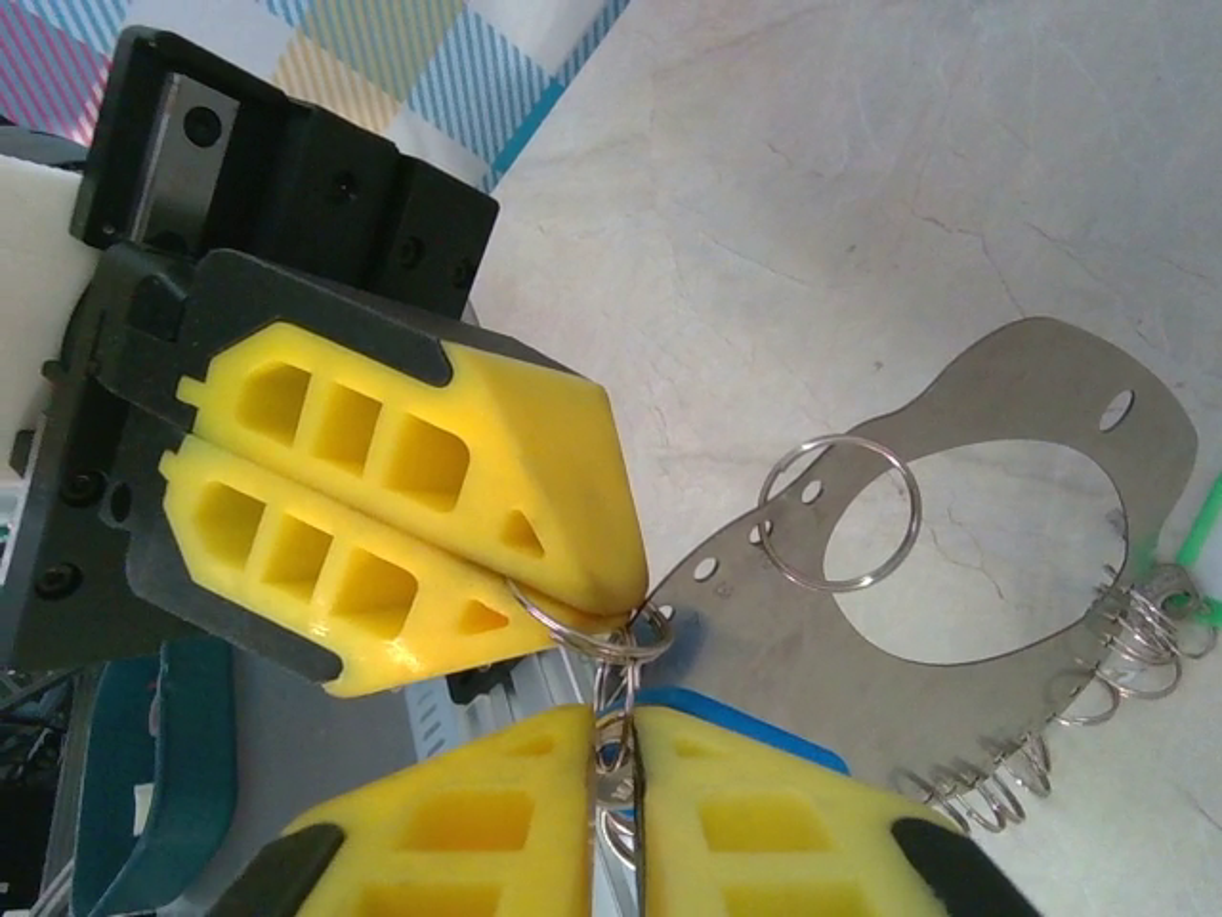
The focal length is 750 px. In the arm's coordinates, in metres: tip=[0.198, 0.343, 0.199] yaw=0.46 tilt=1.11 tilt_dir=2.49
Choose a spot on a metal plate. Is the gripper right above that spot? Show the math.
Metal plate: at (965, 705)
Spot straight below the gripper: (1045, 797)
Error right in the picture ≈ -0.016 m
Error up in the picture ≈ 0.027 m
Picture right, in the arm's axes = (cos(yaw), sin(yaw)) = (cos(0.46), sin(0.46)) = (0.896, 0.444)
Picture up, in the arm's axes = (-sin(yaw), cos(yaw)) = (-0.444, 0.896)
Move = error right × picture right + error up × picture up = -0.016 × (0.896, 0.444) + 0.027 × (-0.444, 0.896) = (-0.026, 0.017) m
Target = tip + move = (0.198, 0.343) + (-0.026, 0.017) = (0.172, 0.360) m
Length of the move = √((-0.026)² + 0.017²) = 0.031 m
Lined up (within 0.02 m)? 0.031 ≥ 0.02, so no
